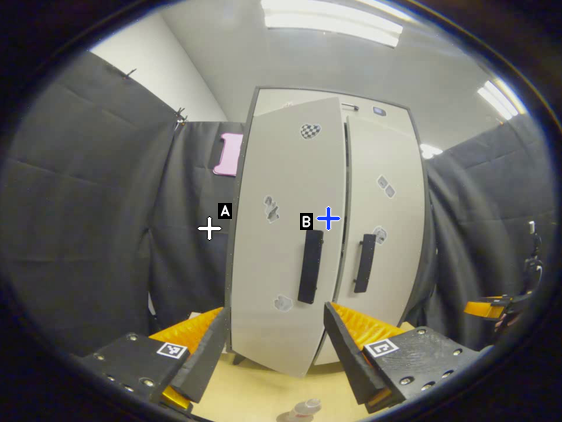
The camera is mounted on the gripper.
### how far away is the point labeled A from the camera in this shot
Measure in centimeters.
About 83.3 cm

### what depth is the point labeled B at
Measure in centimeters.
About 34.4 cm

